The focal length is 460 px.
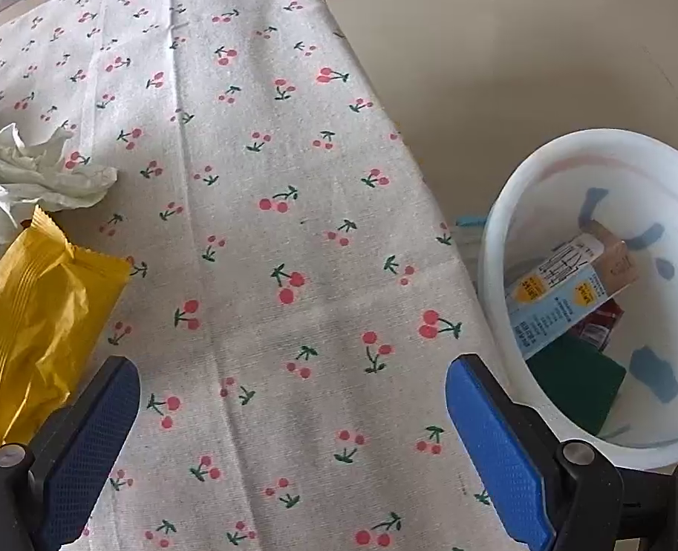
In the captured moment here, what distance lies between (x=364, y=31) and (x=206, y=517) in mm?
731

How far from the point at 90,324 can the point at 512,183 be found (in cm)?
21.2

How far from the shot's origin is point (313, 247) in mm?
203

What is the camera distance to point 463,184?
0.574 metres

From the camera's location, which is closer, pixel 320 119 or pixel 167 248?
pixel 167 248

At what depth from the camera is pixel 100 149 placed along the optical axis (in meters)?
0.229

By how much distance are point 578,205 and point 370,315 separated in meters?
0.197

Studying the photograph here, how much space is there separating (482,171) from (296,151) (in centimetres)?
42.3

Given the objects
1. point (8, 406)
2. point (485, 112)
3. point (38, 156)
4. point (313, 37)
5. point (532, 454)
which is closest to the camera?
point (532, 454)

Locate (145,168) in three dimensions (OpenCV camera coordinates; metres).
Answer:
(-0.102, -0.056, 0.222)

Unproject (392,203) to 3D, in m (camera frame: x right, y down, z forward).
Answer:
(0.025, -0.033, 0.213)

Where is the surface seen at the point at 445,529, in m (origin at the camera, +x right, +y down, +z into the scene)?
(0.045, 0.102, 0.161)

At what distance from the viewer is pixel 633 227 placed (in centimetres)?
28.6

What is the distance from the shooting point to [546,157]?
8.98 inches

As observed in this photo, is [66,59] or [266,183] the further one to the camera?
[66,59]

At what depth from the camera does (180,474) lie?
16.8 centimetres

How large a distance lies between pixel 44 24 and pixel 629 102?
0.812 metres

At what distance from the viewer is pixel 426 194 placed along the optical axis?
0.214m

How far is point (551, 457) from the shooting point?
77 millimetres

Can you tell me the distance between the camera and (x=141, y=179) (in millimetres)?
220

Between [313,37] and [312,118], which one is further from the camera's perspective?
[313,37]

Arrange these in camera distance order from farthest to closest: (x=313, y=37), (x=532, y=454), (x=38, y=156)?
(x=313, y=37) → (x=38, y=156) → (x=532, y=454)

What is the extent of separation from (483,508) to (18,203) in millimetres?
237
